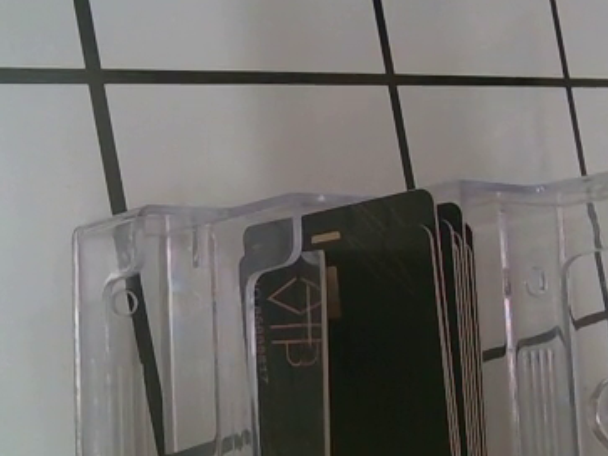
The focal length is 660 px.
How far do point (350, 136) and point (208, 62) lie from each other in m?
0.051

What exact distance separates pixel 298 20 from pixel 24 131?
9.1cm

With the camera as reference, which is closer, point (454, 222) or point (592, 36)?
point (454, 222)

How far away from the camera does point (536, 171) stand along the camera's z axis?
26.2 cm

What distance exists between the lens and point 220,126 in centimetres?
18.7

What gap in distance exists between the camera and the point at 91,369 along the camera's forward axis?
15.7 centimetres

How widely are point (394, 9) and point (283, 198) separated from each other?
8.6cm

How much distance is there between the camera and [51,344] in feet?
0.504

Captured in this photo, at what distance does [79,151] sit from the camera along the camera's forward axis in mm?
165

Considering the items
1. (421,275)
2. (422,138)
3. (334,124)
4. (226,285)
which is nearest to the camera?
(421,275)

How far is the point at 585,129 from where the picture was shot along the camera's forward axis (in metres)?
0.284

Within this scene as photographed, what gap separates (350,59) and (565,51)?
0.119 meters

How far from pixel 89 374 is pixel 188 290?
32mm

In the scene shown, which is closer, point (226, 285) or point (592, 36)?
point (226, 285)

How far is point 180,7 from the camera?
0.611 feet

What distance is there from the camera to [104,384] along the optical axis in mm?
158

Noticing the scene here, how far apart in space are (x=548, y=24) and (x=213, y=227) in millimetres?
182

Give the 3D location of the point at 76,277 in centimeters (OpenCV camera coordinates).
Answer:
(-5.5, 1.2, 15.9)

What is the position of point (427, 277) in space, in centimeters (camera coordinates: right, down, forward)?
(2.3, 0.9, 12.4)

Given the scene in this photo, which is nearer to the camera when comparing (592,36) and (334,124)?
(334,124)

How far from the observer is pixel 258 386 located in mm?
139

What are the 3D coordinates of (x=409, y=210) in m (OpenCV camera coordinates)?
(0.020, -0.003, 0.128)

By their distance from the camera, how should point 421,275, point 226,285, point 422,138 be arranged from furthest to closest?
point 422,138 → point 226,285 → point 421,275
